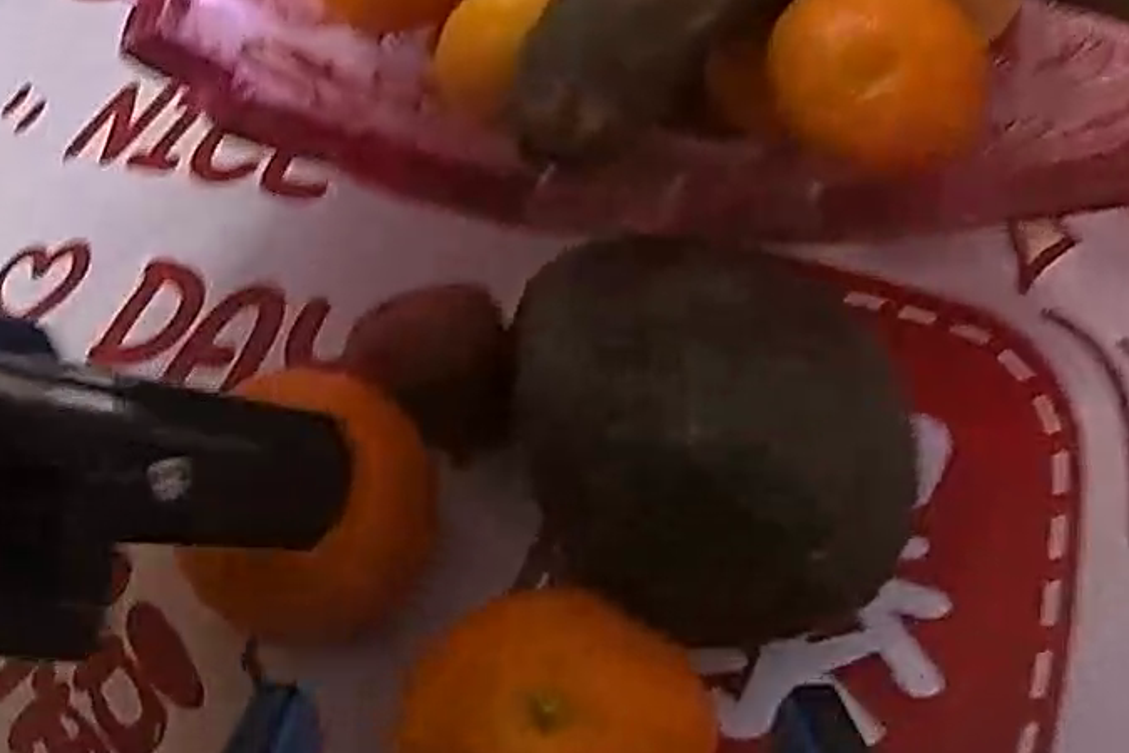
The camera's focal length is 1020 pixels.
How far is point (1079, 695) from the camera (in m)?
0.153
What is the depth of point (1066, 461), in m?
0.175
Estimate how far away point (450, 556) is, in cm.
18.2
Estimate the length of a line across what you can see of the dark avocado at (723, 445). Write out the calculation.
True size ≈ 5.9 cm
Endpoints: (514, 445), (917, 445)
Apparent size = 917 - 514 = 403 px
